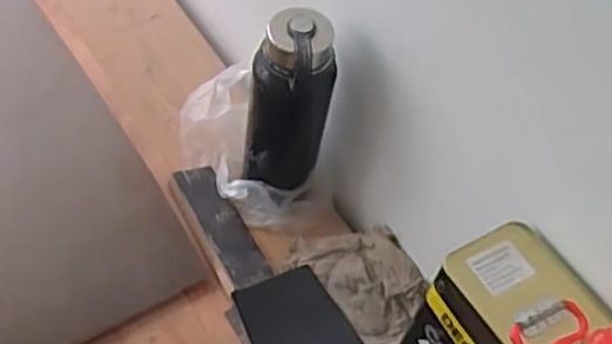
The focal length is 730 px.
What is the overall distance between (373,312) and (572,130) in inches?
11.31

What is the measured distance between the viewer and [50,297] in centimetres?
76.7

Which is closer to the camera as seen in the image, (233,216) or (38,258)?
(38,258)

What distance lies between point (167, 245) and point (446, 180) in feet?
1.07

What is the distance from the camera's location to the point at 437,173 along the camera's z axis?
0.86 m

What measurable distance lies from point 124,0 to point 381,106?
19.27 inches

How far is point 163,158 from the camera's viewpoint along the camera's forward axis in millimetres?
911

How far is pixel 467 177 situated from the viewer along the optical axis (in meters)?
0.86

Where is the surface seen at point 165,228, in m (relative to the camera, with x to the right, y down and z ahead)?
(-0.160, 0.065, 0.822)

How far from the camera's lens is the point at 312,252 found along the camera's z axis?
86.1cm

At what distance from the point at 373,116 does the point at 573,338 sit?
342 mm

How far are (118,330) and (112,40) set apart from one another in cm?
47.3

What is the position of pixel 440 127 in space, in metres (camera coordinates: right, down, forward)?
(0.148, -0.050, 0.845)

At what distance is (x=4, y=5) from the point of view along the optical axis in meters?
0.99

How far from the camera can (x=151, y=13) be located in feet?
3.58

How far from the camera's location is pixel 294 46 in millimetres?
720

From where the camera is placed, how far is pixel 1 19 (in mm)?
970

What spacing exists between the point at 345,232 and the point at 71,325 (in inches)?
13.35

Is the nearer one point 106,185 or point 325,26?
point 325,26

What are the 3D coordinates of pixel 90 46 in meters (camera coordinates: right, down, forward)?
(-0.315, -0.183, 1.037)
